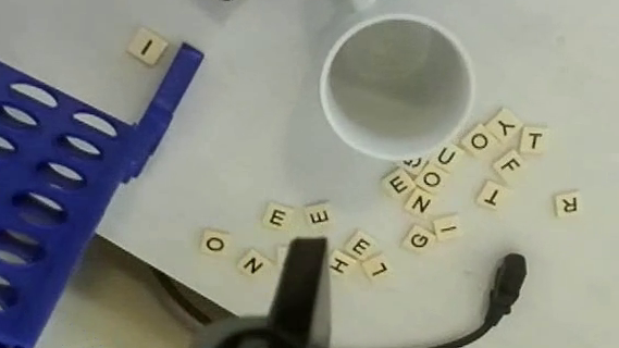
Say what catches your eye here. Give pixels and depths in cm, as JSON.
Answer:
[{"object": "mug", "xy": [397, 79], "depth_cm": 50.1}]

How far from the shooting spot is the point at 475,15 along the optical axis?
491 millimetres

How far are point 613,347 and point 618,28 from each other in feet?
0.857

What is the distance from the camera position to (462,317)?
1.954 feet

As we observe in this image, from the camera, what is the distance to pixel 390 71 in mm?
502

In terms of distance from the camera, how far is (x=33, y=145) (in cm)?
41.9

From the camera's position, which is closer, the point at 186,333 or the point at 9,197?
the point at 9,197

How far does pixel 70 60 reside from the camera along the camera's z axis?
0.518 meters

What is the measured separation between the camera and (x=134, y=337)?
1.979 feet

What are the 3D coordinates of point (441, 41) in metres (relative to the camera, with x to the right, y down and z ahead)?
(0.078, -0.078, 0.465)

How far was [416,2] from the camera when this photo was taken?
1.604 ft

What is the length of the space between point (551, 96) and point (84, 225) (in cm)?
30.3

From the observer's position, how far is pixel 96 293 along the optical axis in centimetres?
59.9

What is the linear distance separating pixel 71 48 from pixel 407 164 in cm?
22.6

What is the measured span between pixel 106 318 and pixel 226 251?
0.101m

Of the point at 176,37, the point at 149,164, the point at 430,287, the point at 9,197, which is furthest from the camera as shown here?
the point at 430,287

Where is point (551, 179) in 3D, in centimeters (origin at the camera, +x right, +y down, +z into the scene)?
(16.8, 0.4, 54.1)

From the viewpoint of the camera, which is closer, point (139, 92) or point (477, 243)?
point (139, 92)
